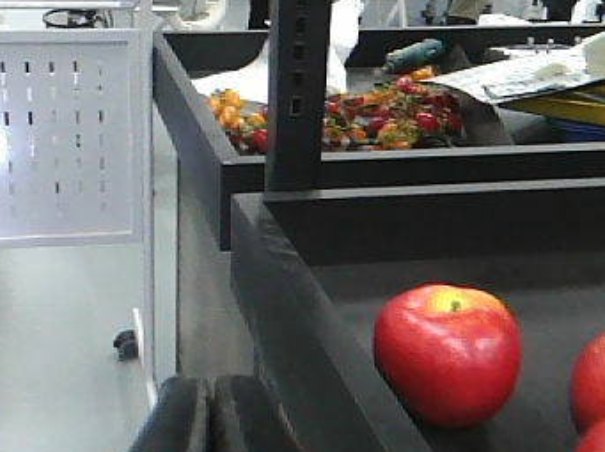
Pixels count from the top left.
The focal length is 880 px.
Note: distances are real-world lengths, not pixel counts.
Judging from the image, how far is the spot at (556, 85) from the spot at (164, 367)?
3.2 ft
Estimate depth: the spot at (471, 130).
4.1 ft
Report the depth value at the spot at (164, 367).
5.9 ft
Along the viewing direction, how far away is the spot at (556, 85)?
4.0 ft
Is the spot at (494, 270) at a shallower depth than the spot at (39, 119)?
yes
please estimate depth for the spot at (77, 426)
5.6 ft
